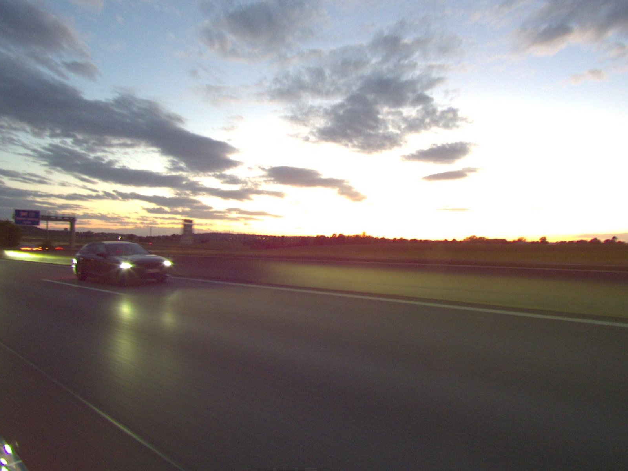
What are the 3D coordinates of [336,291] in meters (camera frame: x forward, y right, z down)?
(11.01, 0.62, 1.52)

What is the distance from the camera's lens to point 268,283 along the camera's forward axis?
12.9 meters

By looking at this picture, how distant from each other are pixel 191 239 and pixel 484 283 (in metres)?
48.7

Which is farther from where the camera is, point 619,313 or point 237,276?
point 237,276

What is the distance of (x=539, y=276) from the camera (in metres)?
8.33

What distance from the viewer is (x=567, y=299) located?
7944 mm

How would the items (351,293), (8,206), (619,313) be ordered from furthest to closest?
(8,206), (351,293), (619,313)

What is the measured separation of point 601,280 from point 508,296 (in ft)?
5.33

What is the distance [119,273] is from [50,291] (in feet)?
9.21

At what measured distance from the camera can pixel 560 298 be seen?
26.3ft

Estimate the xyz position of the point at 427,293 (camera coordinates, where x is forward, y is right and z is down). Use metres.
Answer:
(9.64, 2.72, 1.36)

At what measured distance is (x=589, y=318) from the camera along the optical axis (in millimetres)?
7258

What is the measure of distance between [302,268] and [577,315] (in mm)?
7112

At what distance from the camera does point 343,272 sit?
11.3 metres

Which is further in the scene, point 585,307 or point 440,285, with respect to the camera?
point 440,285

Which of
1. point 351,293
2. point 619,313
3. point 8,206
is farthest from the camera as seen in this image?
point 8,206

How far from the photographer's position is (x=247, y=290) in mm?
11325

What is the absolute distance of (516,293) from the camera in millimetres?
8601

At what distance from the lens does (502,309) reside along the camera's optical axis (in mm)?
8246

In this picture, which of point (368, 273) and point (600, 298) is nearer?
point (600, 298)

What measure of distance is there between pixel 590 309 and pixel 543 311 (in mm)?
756

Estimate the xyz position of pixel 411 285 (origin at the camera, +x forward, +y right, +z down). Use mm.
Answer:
(10033, 2438, 1216)

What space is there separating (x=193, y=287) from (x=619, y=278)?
10.5 metres
